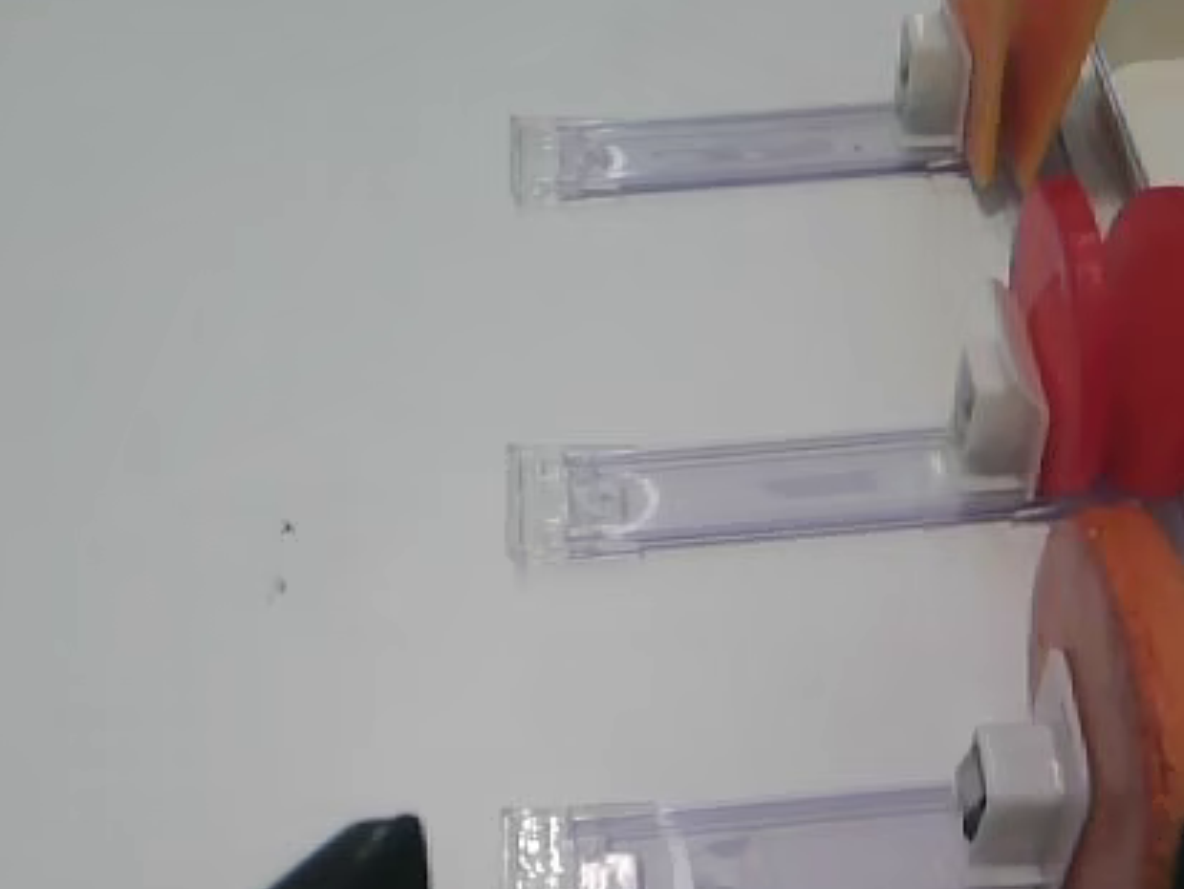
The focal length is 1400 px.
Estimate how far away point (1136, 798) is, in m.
0.254
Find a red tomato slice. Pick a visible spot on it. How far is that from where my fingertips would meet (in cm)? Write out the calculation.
Where the fingertips would meet: at (800, 871), depth ~ 12.1 cm
Red tomato slice: at (1171, 259), depth ~ 34.4 cm
Ahead = object depth - fingertip depth = 34.4 - 12.1 = 22.3 cm
Right of the fingertips ~ 9.2 cm
Down from the fingertips ~ -9.8 cm
Total distance = sqrt(ahead**2 + right**2 + down**2) = sqrt(22.3**2 + 9.2**2 + (-9.8)**2) = 26.0 cm
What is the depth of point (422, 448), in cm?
40.7
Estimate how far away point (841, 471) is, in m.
0.402
